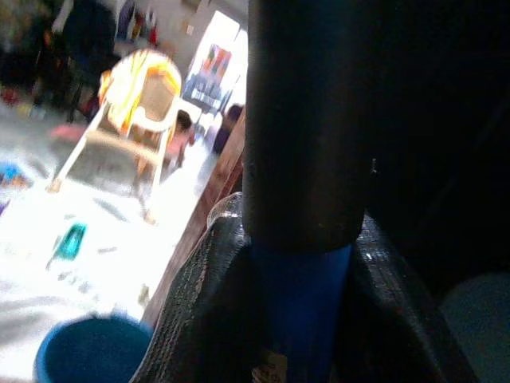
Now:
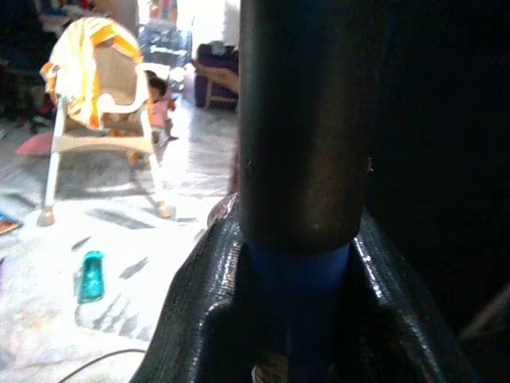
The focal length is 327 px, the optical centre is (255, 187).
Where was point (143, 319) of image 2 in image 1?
[100, 288]
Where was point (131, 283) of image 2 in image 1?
[100, 259]
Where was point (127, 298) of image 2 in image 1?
[92, 268]
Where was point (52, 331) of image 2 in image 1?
[24, 268]
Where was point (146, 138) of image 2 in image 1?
[159, 155]
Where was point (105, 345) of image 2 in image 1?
[63, 294]
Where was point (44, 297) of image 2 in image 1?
[28, 242]
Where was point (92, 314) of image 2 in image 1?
[60, 269]
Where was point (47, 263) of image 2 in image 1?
[40, 220]
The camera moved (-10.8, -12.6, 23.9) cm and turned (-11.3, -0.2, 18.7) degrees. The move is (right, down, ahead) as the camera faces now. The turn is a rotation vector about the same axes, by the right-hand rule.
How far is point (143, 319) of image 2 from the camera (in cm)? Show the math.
In image 1: (100, 288)
Lens distortion: small
Corrected for the turn = (100, 288) rotated by (11.3, 0.2, -18.7) degrees = (138, 263)
Shift in y = 263 − 319 = -56 px
Pixels from centre = 263 − 187 = 76 px
Depth = (focal length × move down − pixels from centre × move ahead) / shift = (327 × (-12.6) − 76 × 23.9) / (-56) = (-4120.2 − 1816.4) / (-56) = -5936.6 / (-56) = 106.0 cm
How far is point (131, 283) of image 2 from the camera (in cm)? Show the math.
In image 1: (100, 259)
Lens distortion: small
Corrected for the turn = (100, 259) rotated by (11.3, 0.2, -18.7) degrees = (127, 238)
Shift in y = 238 − 283 = -45 px
Pixels from centre = 238 − 187 = 51 px
Depth = (focal length × move down − pixels from centre × move ahead) / shift = (327 × (-12.6) − 51 × 23.9) / (-45) = (-4120.2 − 1218.9) / (-45) = -5339.1 / (-45) = 118.6 cm
